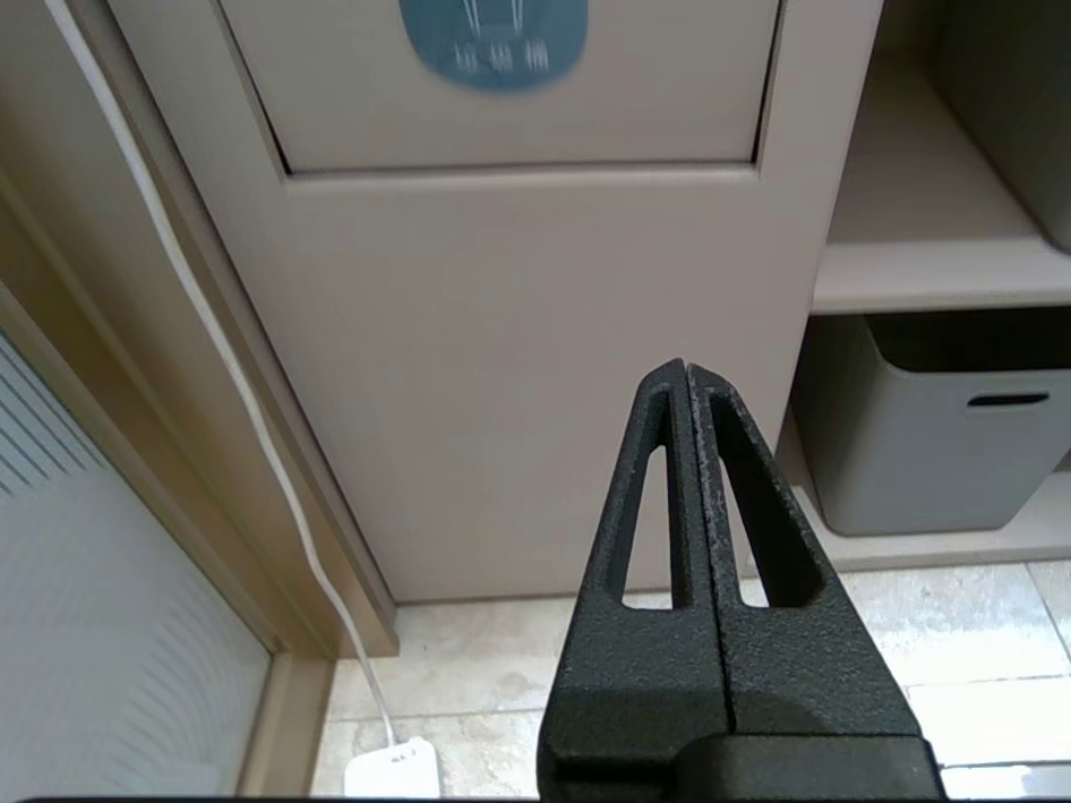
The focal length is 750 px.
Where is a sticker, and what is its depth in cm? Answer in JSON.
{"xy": [503, 47], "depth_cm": 41.3}
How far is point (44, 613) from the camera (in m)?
0.430
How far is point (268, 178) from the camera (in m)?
0.450
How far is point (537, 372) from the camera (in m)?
0.593
